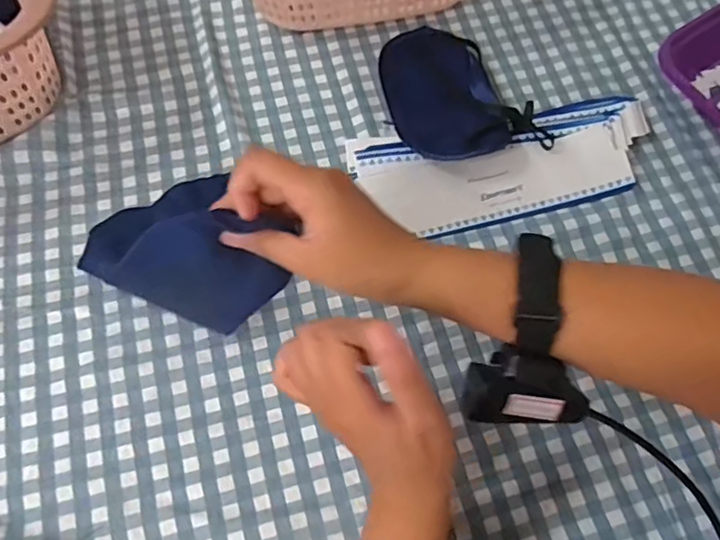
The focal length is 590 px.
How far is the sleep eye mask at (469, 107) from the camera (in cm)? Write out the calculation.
Opposite edges: (382, 48), (551, 146)
True size ≈ 17.1 cm
Size in pixels = √((551 - 382)² + (146 - 48)²) = 195 px
Distance from the camera = focal length · true size / size in pixels = 590 · 17.1 / 195 = 51.7 cm
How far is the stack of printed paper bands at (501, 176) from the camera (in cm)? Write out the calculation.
Opposite edges: (350, 175), (649, 125)
True size ≈ 25.6 cm
Size in pixels = √((649 - 350)² + (175 - 125)²) = 303 px
Distance from the camera = focal length · true size / size in pixels = 590 · 25.6 / 303 = 49.8 cm
